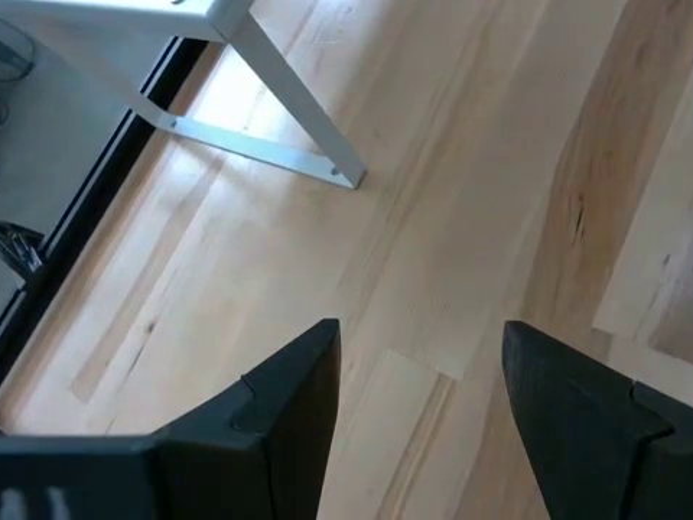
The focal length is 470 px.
how much farther is the spot at pixel [380, 87] compared to the spot at pixel [439, 289]
Tell me briefly.
Answer: I'd say 6.9 centimeters.
Now determine: the spot at pixel [493, 293] or the spot at pixel [383, 174], which is farther from the camera? Tell me briefly.
Answer: The spot at pixel [383, 174] sits farther back.
How far from the spot at pixel [383, 174] is the spot at pixel [493, 293]? Tell me briefly.
Answer: Just about 10.3 centimeters.
Compute the depth of the spot at pixel [556, 48] in camera coordinates. Tell me briefly.
Answer: 26.2 centimeters, roughly.
Along the viewing direction, how far away is the spot at pixel [689, 109]? Tell me briefly.
Answer: It's 21.7 centimeters away.
How far does the camera sit from the spot at pixel [585, 415]? Tell me briefly.
Answer: Approximately 6.9 centimeters.
